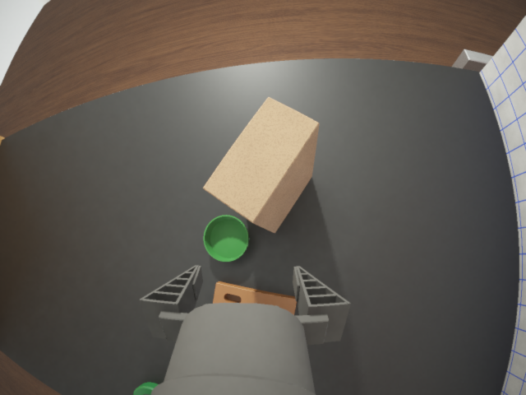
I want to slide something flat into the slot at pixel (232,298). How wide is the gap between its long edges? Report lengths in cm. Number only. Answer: 1.2
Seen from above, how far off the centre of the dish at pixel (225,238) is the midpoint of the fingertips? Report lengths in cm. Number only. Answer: 7.4
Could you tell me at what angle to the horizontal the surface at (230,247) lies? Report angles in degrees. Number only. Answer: 0
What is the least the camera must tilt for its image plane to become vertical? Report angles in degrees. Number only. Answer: 77
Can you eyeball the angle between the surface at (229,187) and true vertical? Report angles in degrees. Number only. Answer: 90
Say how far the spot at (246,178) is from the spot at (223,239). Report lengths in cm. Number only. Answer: 19.2
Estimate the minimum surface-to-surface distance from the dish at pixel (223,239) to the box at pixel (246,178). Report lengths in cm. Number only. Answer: 1.2
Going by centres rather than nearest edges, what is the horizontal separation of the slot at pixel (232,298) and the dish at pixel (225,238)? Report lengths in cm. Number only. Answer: 8.8
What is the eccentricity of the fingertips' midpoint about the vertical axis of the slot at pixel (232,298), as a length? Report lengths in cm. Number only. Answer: 8.0
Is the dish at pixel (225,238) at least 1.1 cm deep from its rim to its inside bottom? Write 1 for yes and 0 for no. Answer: 1
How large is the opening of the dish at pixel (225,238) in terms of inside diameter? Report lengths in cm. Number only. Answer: 6.3
